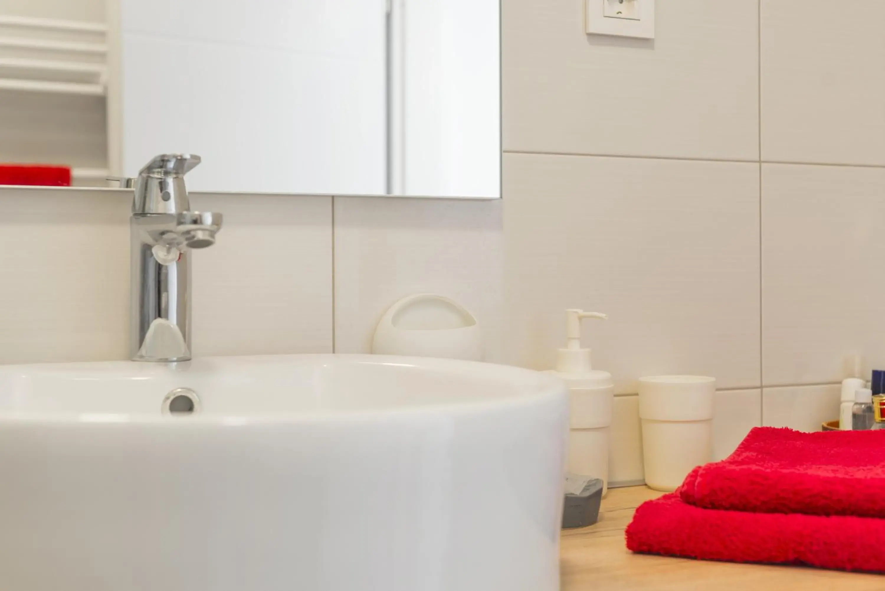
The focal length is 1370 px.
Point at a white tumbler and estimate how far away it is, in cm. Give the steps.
Position in the image: (675, 427)
Edges: (667, 490), (681, 376)
Size in pixels = sqrt((681 - 667)**2 + (490 - 376)**2) = 115 px
Real size ~ 10.4 cm
Distance from the camera = focal length * real size / size in pixels = 1370 * 10.4 / 115 = 123.9 cm
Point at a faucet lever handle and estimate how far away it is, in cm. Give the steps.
Position in the image: (163, 185)
Edges: (140, 214), (188, 154)
Size in pixels = sqrt((188 - 140)**2 + (214 - 154)**2) = 77 px
Real size ~ 6.1 cm
Distance from the camera = focal length * real size / size in pixels = 1370 * 6.1 / 77 = 108.5 cm
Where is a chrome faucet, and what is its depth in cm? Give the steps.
Position in the image: (165, 257)
Edges: (159, 360), (170, 154)
Size in pixels = sqrt((170 - 159)**2 + (360 - 154)**2) = 206 px
Real size ~ 16.6 cm
Distance from the camera = focal length * real size / size in pixels = 1370 * 16.6 / 206 = 110.4 cm
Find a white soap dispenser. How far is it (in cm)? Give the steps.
Position in the image: (586, 403)
Edges: (575, 309), (604, 494)
Size in pixels = sqrt((604 - 575)**2 + (494 - 309)**2) = 187 px
Real size ~ 16.3 cm
Distance from the camera = focal length * real size / size in pixels = 1370 * 16.3 / 187 = 119.4 cm
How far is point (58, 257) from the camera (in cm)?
114.2
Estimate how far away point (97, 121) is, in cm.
114.2
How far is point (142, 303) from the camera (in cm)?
111.0
